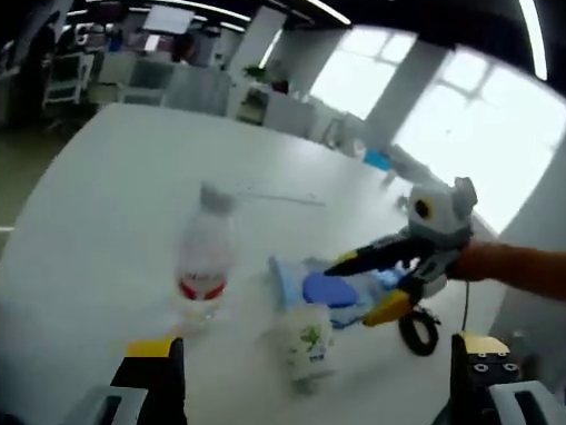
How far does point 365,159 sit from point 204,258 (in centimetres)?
196.6

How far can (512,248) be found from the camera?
20.3 centimetres

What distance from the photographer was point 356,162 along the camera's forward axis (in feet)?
4.35

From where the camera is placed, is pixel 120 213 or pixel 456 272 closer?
pixel 456 272

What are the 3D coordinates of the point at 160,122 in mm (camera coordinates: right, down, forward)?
(-420, -312, 687)

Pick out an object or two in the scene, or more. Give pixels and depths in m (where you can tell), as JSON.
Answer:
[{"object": "clear water bottle", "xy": [202, 257]}, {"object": "long white power strip", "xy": [277, 197], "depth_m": 0.579}, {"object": "printed paper cup", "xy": [308, 346], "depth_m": 0.222}, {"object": "plastic packet", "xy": [324, 288], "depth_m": 0.367}, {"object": "black cable coil", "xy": [418, 330]}, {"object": "white table", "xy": [99, 210]}]

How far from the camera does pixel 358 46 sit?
326.9 cm

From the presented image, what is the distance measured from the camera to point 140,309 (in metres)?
0.23

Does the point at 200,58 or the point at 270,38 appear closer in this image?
the point at 200,58

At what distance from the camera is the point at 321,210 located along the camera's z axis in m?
0.62

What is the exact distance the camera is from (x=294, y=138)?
1146 millimetres

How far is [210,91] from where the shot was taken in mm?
1398

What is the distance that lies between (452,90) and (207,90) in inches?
103.46

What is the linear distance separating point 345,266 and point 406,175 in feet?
8.80

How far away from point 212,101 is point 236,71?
4.18 metres

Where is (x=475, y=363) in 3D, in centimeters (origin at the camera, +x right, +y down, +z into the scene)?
(7.4, 5.7, 5.4)

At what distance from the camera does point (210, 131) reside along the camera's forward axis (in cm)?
77.6

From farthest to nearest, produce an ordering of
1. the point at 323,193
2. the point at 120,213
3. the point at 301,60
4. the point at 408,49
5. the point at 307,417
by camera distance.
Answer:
the point at 301,60 > the point at 408,49 > the point at 323,193 > the point at 120,213 > the point at 307,417
